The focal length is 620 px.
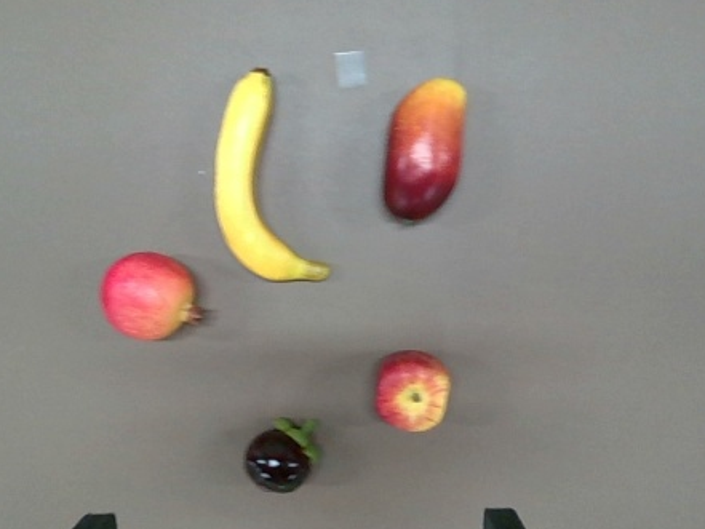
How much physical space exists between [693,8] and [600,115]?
11.8cm

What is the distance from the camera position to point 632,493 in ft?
1.953

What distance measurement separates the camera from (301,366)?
58.4 cm

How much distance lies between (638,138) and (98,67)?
1.597ft

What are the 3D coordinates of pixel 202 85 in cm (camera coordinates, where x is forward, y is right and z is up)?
(55.7, -13.4, 16.0)

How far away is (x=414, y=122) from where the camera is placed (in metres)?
0.511

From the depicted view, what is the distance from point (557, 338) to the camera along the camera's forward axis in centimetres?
57.9

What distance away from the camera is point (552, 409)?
1.924 feet

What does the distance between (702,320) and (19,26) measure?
2.217 ft

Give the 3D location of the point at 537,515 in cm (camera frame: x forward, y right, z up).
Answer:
(59.9, 18.2, -24.7)

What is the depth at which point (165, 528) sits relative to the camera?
1.980 feet

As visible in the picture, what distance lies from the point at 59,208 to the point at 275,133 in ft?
0.696

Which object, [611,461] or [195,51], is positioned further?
[611,461]

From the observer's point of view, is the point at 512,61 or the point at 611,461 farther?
the point at 611,461

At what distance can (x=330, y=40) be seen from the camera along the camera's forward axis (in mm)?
553

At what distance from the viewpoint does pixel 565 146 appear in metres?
0.560

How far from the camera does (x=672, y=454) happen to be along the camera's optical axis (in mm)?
590

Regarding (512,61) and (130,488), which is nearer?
(512,61)

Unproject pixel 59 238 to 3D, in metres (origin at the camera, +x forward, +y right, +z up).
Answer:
(0.572, -0.273, 0.024)

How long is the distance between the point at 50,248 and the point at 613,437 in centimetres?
56.2

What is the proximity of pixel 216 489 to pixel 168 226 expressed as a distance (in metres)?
0.261
